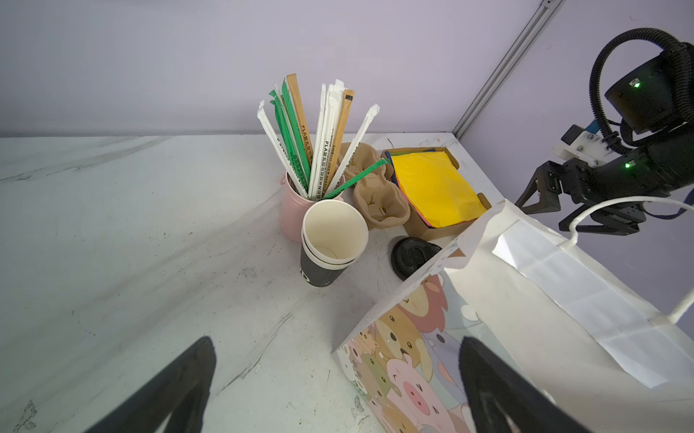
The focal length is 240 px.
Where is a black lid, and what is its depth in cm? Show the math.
Pixel: (413, 251)
Endpoints: (392, 268), (424, 241)
Apparent span = √((424 − 392)² + (268 − 241)²) = 42 px
Real span ≈ 8.1 cm
Depth = focal length × real span / apparent span = 240 × 8.1 / 42 = 46.3 cm
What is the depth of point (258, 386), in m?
0.305
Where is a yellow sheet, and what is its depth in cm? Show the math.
Pixel: (435, 187)
Endpoints: (409, 153), (461, 222)
Apparent span = √((461 − 409)² + (222 − 153)²) = 86 px
Real span ≈ 19.0 cm
Depth = focal length × real span / apparent span = 240 × 19.0 / 86 = 53.0 cm
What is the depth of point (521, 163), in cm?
70.6
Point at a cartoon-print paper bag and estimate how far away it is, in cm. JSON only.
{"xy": [488, 298], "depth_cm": 25.7}
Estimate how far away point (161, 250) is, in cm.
36.4
